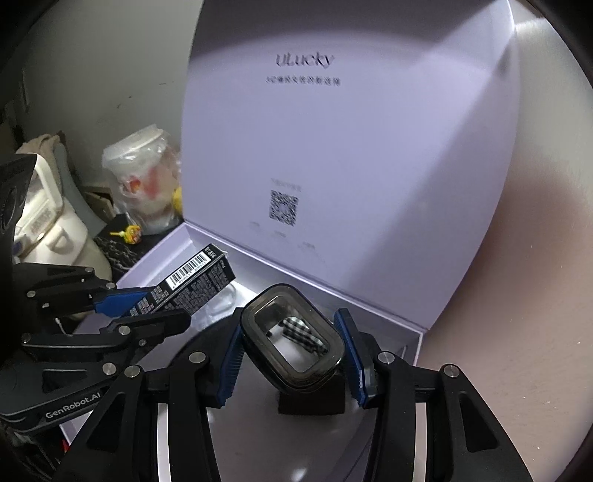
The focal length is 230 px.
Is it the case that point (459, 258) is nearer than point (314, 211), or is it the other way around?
point (459, 258)

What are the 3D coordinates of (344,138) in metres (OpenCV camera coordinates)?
(0.026, -0.057, 0.101)

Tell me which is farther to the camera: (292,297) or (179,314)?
(179,314)

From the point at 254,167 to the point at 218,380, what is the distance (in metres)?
0.120

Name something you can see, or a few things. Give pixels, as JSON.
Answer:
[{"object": "dark smoky cap", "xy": [291, 340]}]

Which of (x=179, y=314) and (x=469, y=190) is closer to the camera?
(x=469, y=190)

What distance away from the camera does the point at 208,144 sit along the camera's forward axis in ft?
0.486

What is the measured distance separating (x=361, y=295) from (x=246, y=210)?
9.5cm

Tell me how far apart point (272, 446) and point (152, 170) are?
0.304m

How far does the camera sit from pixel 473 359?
144 mm

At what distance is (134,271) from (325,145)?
0.182 metres

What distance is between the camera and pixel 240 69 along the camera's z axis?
0.109 meters

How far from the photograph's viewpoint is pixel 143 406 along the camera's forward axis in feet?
0.170

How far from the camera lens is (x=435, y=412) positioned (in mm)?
54

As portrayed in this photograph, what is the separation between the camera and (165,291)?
12.8cm

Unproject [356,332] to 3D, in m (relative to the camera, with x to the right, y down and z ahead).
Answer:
(0.027, 0.033, 0.090)

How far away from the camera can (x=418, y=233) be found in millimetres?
102

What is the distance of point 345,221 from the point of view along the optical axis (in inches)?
4.74
